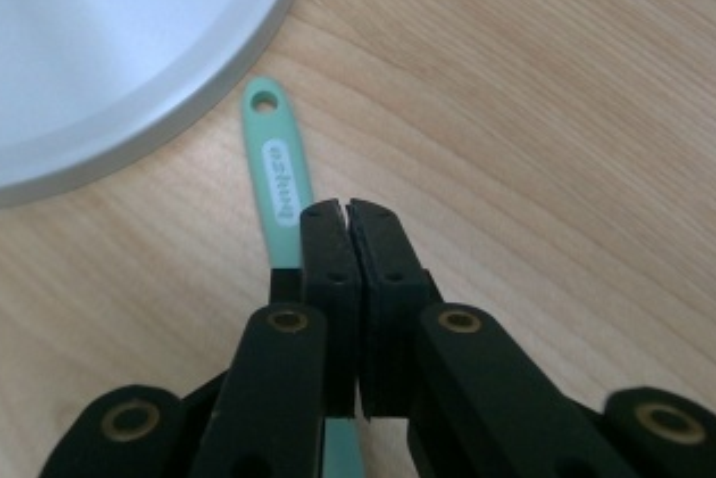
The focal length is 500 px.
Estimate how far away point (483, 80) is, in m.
0.149
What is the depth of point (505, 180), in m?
0.140
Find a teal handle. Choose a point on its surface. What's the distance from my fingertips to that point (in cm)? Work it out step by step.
Where the fingertips would meet: at (340, 237), depth ≈ 11.2 cm
Teal handle: at (271, 130), depth ≈ 13.8 cm
Forward = object depth - fingertip depth = 13.8 - 11.2 = 2.6 cm
Right of the fingertips ≈ -1.7 cm
Down from the fingertips ≈ -2.8 cm
Distance = sqrt(forward^2 + right^2 + down^2) = sqrt(2.6^2 + (-1.7)^2 + (-2.8)^2) = 4.2 cm
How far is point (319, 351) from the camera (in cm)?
6.4
